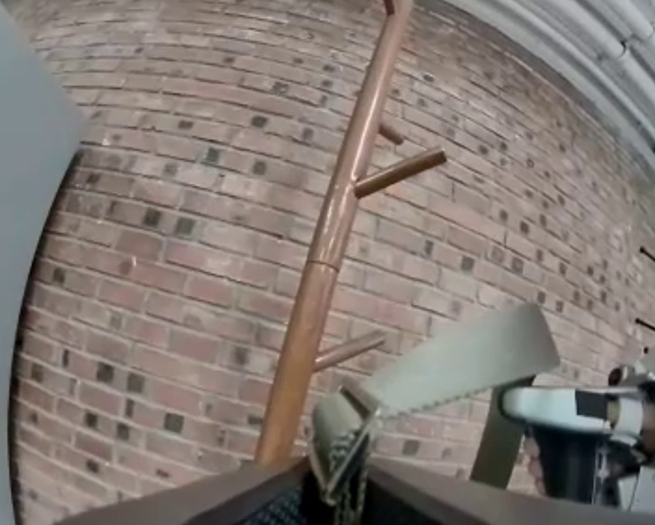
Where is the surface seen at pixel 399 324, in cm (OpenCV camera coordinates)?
(16.0, 13.5, 59.8)

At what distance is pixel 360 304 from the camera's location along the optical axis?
0.59 m

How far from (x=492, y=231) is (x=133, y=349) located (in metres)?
0.90

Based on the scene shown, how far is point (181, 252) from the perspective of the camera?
1.843 feet

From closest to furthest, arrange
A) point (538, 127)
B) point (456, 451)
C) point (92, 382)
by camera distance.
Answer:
point (92, 382) < point (456, 451) < point (538, 127)

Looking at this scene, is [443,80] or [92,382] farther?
[443,80]

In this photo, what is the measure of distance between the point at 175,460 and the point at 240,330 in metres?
0.33

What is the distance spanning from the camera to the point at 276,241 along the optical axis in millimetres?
597

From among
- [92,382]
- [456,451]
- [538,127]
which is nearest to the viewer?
[92,382]

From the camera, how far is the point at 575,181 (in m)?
0.82

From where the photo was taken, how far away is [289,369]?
0.739 feet

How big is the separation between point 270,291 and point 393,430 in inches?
16.41

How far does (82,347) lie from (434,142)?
981mm

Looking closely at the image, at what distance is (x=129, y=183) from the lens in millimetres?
576

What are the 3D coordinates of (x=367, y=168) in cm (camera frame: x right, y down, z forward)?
(3.9, -9.5, 28.2)

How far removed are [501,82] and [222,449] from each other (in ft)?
4.49

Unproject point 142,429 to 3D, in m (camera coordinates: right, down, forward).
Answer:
(-0.403, 0.336, 0.465)

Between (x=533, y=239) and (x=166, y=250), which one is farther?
(x=533, y=239)

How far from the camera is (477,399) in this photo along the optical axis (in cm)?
59.1

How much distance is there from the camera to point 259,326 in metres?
0.55

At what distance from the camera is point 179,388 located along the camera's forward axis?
0.50m

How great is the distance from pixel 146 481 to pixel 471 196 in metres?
1.05

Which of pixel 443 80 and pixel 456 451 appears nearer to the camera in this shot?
pixel 456 451
